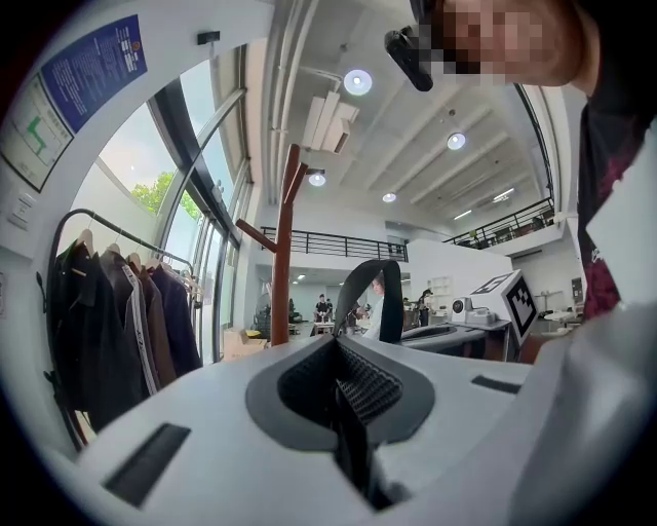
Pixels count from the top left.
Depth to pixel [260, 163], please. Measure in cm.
That's 333.1 centimetres.
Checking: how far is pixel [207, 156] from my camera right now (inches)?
Looks like 59.0 inches.
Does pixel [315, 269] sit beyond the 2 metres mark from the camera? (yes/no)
yes
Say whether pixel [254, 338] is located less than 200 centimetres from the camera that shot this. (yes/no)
no
